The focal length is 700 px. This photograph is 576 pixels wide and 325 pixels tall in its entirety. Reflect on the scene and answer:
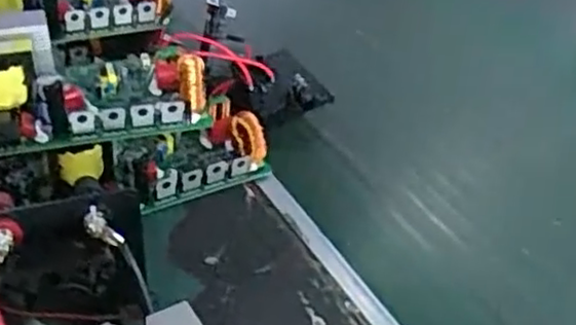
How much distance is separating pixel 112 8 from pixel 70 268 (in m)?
0.27

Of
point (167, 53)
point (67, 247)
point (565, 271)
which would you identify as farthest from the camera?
point (565, 271)

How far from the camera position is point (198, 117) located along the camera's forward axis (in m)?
0.49

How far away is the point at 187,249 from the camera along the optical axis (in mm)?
481

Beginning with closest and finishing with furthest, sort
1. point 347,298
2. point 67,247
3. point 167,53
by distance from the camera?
point 67,247, point 347,298, point 167,53

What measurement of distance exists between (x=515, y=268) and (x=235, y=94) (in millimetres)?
845

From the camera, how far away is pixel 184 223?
0.50m

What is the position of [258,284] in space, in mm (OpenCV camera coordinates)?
(-19, 79, 457)

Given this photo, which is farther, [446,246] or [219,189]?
[446,246]

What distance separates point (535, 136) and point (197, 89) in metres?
0.87

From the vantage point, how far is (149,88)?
51.3 centimetres

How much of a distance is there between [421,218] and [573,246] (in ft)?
0.84

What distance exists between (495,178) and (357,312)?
0.90 meters

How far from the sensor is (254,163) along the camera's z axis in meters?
0.53

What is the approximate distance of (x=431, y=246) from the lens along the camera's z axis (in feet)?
4.20

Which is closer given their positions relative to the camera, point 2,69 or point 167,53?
point 2,69

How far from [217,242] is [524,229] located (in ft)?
2.90

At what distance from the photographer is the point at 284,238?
494mm

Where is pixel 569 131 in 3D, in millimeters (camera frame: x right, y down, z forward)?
(465, -52, 1175)

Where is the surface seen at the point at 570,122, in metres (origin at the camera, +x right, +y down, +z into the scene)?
(0.464, -0.065, 1.169)

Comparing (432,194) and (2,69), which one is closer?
(2,69)

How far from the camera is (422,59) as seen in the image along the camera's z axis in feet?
4.26

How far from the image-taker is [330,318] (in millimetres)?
437
